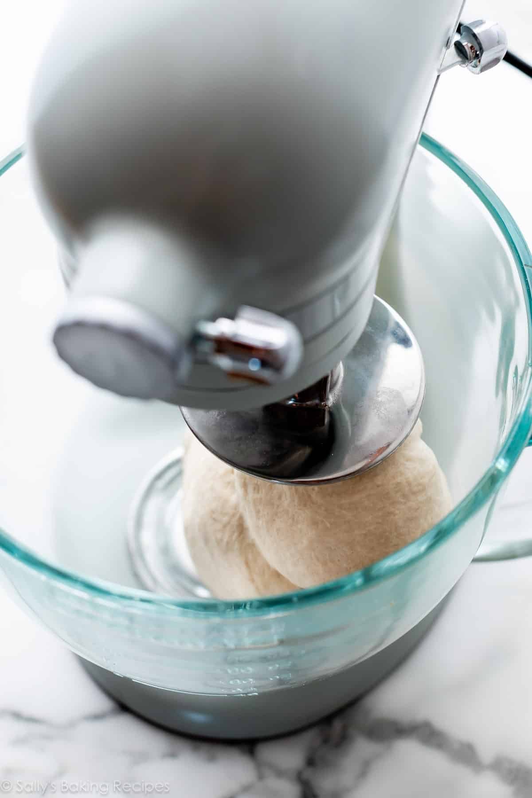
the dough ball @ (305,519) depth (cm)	65.4
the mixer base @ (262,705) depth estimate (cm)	68.9
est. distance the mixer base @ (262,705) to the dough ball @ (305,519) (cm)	10.8
